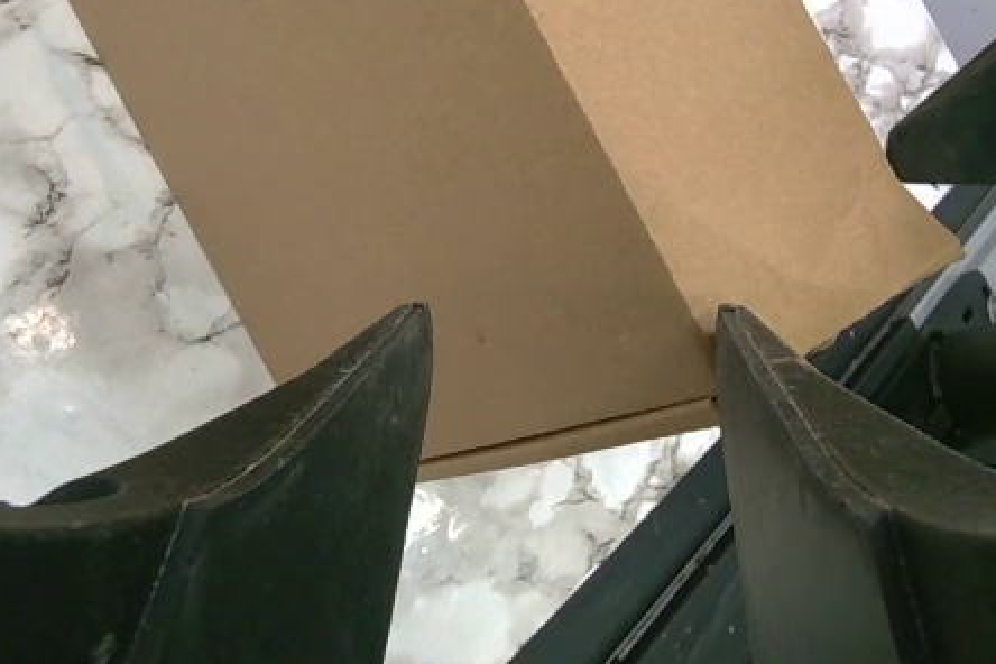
What forward advance puts the fingertips level with the cardboard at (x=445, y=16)?
Approximately 5 centimetres.

Would the gripper have to move left or right to meet the cardboard?
Left, that's it.

